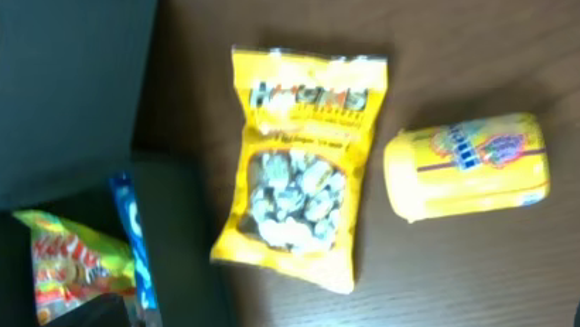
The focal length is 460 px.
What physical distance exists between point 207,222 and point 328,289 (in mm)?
112

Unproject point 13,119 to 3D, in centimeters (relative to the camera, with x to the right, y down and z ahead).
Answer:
(-22.4, -3.6, 40.1)

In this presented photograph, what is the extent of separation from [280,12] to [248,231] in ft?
0.57

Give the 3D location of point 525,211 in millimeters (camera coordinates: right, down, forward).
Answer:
(160, 33, 294)

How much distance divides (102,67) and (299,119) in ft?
0.55

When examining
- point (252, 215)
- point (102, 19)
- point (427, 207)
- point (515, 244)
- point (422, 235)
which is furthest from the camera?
point (102, 19)

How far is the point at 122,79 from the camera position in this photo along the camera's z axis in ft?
1.18

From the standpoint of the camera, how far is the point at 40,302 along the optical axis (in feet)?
1.41

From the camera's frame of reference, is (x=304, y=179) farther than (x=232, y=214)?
No

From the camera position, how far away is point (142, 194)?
32.1 cm

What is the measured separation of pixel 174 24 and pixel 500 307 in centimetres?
34.2

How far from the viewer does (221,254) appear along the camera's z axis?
1.180 feet

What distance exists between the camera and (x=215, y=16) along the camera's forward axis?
0.39 m

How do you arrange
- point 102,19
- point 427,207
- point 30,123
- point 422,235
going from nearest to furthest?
point 427,207 → point 422,235 → point 30,123 → point 102,19

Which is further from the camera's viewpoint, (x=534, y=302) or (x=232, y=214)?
(x=232, y=214)

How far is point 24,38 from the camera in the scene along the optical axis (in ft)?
1.51

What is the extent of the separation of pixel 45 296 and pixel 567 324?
0.41 m

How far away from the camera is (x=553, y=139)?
0.944 ft

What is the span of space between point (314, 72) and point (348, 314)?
18.1cm

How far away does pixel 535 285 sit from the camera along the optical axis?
291 mm

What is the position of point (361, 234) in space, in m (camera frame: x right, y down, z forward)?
(0.054, 0.053, 0.340)

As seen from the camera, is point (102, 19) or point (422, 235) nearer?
point (422, 235)

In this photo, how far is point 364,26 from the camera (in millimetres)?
340
